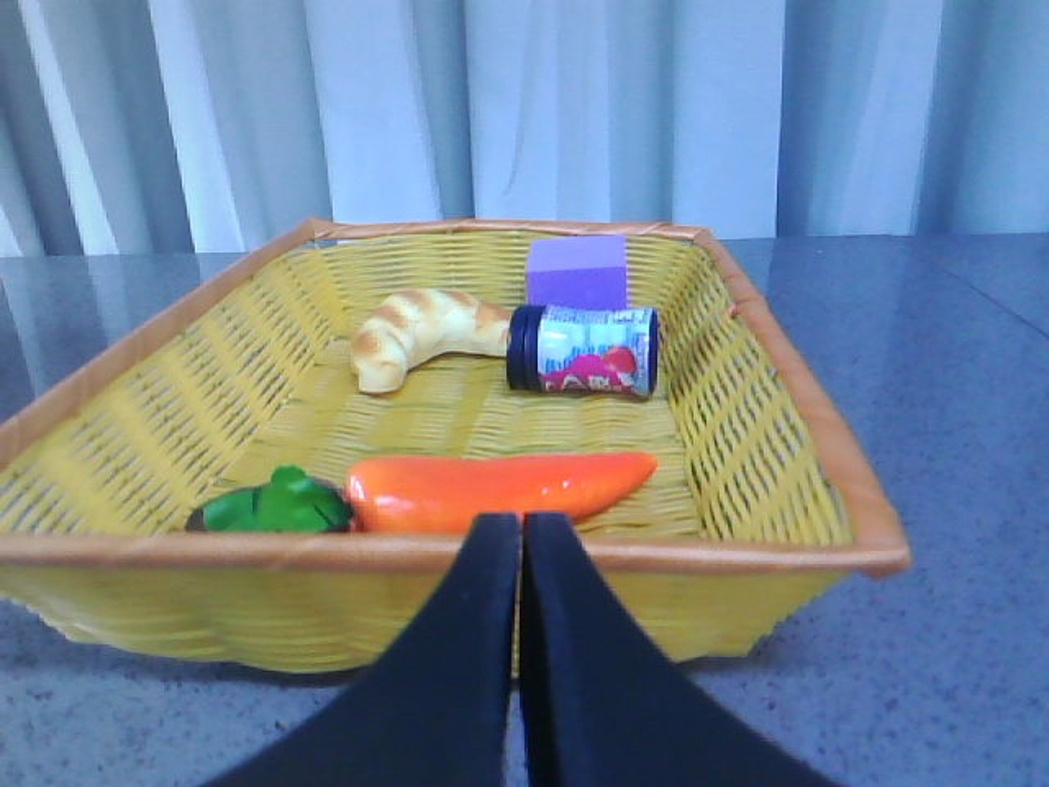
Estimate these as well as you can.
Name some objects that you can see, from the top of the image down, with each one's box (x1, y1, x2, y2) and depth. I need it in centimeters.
- yellow bin: [0, 220, 910, 672]; 29.0 cm
- purple cube: [526, 234, 628, 310]; 45.9 cm
- croissant: [351, 289, 511, 394]; 46.4 cm
- dark blue can: [506, 305, 659, 398]; 42.5 cm
- orange carrot: [346, 453, 657, 533]; 27.7 cm
- green vegetable: [187, 466, 351, 533]; 27.2 cm

